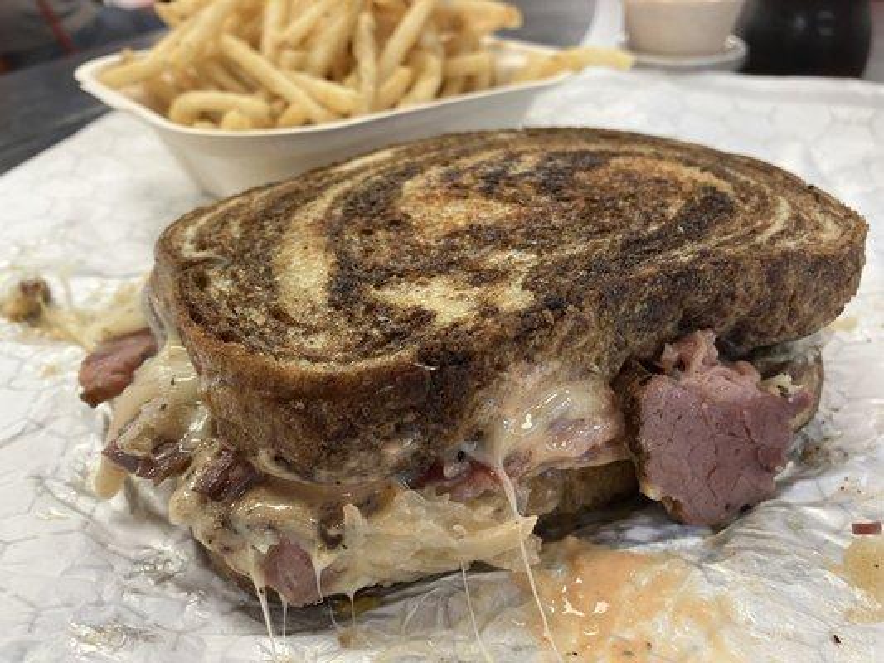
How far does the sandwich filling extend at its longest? 14.3 cm
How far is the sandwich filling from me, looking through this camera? 26.8 cm
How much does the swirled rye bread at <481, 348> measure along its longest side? 15.5 cm
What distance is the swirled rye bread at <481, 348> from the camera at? 26.0 cm
